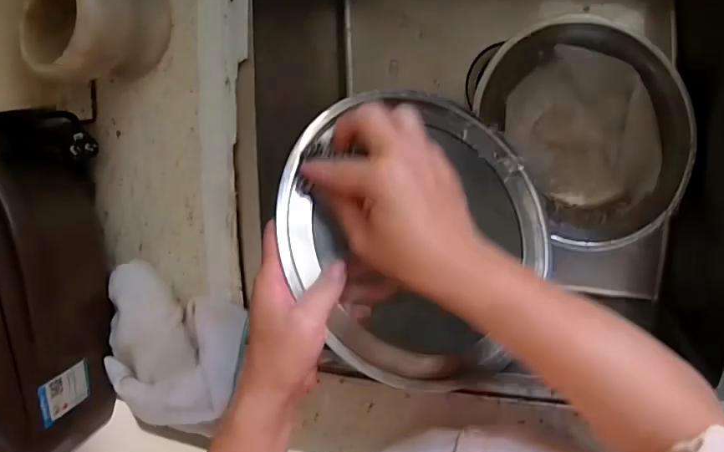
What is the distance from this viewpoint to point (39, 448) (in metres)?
0.363

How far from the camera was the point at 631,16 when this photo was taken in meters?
0.567

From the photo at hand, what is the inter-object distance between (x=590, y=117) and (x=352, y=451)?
422 millimetres

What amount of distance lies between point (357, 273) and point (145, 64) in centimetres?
27.0

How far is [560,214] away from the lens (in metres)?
0.522

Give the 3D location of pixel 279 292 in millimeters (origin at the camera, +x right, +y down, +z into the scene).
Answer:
(-53, 42, 323)

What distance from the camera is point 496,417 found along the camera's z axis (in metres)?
0.395

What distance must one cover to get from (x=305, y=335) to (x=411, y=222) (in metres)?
0.093

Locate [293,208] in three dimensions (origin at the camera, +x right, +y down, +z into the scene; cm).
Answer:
(-4.6, -1.2, 34.5)

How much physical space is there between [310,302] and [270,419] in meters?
0.084

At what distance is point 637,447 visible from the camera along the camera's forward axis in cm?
26.8

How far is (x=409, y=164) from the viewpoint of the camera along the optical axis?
30.5 centimetres

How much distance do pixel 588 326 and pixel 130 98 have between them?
0.431 m

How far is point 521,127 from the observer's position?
0.525m

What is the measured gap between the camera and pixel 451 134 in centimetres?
41.7

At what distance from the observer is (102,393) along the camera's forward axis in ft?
1.466

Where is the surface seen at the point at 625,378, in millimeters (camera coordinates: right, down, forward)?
(159, 85, 266)
